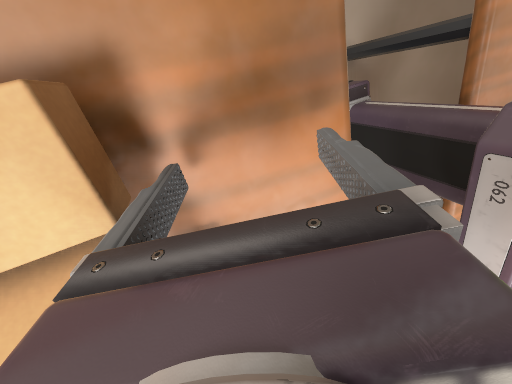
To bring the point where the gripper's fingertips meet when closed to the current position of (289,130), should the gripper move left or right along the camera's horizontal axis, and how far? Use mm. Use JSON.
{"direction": "right", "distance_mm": 41}

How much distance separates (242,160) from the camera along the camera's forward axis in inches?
9.27

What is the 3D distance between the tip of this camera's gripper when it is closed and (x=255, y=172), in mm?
62

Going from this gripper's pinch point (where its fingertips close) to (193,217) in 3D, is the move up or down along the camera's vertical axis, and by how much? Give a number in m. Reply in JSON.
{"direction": "down", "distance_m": 0.053}

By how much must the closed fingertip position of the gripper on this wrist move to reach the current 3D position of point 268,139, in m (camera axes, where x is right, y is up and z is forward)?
(0.019, 0.029, 0.052)

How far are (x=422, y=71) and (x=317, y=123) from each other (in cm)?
142.6

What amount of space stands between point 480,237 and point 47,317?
1.610 feet

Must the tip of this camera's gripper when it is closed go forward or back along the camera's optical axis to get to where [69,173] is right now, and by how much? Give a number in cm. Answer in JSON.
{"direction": "back", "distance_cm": 5.8}

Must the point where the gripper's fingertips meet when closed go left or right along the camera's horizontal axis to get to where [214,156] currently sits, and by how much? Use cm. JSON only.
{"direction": "left", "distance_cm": 3.5}

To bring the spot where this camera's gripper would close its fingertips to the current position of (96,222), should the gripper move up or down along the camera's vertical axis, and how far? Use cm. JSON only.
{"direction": "down", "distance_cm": 4.4}

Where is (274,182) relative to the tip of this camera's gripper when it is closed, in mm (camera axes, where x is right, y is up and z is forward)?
(27, -15, 74)

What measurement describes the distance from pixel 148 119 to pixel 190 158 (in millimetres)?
48

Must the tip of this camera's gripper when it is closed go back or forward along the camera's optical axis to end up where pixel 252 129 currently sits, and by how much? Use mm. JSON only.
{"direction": "forward", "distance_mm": 43}

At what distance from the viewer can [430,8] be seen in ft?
3.668

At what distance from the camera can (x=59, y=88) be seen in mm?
136

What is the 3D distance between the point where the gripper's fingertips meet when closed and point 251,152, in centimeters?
5.4

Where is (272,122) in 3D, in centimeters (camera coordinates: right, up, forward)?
(1.7, 7.0, 23.0)

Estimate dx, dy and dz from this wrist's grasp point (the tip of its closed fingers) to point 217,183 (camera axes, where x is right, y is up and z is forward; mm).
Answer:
(-34, -17, 52)

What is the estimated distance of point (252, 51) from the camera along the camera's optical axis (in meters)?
0.200

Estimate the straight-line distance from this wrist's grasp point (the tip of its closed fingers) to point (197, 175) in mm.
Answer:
68
